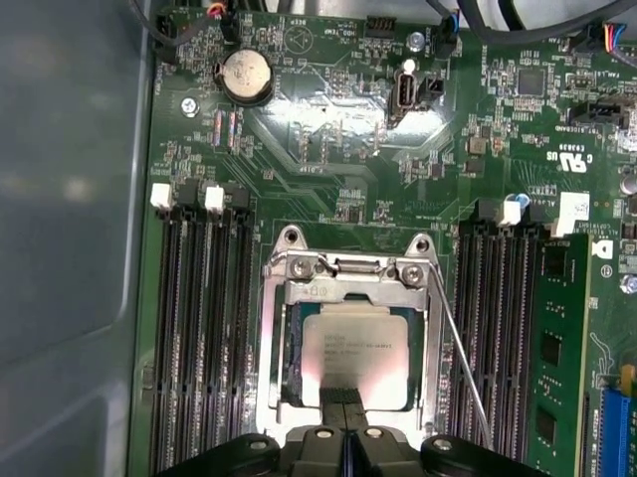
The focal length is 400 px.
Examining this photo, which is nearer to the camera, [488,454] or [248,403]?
[488,454]

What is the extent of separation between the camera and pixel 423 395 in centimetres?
16.6

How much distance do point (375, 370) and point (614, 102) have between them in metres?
0.15

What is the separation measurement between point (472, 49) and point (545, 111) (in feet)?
0.14

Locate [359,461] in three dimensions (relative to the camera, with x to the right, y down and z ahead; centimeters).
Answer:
(1.1, 5.8, 10.3)

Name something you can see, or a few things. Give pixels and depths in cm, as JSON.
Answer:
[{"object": "motherboard", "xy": [329, 149], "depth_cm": 16.8}, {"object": "cpu", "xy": [353, 349], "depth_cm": 15.8}]

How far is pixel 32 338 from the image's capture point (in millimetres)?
106

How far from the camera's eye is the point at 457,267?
0.550ft

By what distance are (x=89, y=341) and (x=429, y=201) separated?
141 millimetres

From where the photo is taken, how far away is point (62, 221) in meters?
0.12

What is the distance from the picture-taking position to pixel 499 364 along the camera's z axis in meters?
0.17

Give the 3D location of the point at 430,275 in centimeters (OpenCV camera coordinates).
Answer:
(4.8, 1.4, 16.6)

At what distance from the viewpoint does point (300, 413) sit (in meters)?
0.15

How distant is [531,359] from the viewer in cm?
16.3

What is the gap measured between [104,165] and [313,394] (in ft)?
0.38

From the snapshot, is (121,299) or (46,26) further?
(121,299)

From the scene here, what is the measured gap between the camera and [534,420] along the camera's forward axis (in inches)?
6.24

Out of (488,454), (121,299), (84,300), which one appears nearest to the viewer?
(488,454)
